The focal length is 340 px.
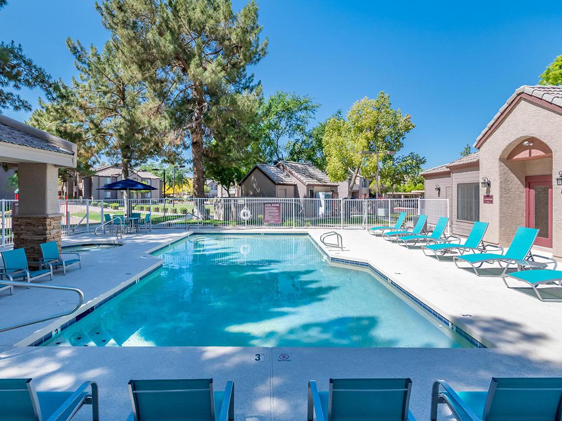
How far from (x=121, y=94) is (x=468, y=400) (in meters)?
26.8

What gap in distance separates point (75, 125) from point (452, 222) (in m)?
23.7

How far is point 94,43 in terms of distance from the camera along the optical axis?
2350 cm

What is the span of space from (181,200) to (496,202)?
16277 millimetres

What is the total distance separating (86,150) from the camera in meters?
23.8

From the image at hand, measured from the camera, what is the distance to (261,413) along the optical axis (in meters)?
2.90

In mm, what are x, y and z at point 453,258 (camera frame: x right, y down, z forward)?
(4536, 1254, 8799)

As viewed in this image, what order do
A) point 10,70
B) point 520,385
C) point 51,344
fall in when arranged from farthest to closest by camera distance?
point 10,70 → point 51,344 → point 520,385

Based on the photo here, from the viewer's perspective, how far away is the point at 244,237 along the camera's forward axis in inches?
710

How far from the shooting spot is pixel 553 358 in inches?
145

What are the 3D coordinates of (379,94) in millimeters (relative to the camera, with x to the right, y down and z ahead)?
(7041, -8243, 24058)

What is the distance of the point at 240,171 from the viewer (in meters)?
36.5

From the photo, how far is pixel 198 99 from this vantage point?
22.3 metres

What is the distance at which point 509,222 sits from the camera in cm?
1108

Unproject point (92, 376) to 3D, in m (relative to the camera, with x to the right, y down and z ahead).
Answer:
(-1.91, 1.69, 3.54)

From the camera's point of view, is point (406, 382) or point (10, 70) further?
point (10, 70)

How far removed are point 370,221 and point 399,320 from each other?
14.7m

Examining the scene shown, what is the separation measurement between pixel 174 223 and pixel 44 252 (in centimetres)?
1338

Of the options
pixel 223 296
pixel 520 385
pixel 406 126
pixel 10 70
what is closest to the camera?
pixel 520 385

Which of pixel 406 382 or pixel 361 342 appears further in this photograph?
pixel 361 342

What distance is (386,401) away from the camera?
6.53ft

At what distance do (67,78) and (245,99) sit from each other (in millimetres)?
13370

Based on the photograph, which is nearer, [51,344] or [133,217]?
[51,344]
